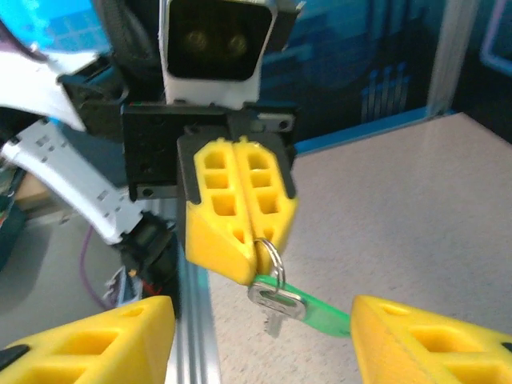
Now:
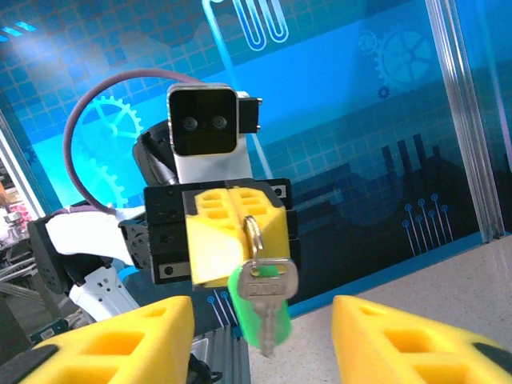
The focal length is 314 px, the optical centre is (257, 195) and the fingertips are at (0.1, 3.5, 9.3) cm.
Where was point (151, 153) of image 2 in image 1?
[125, 5]
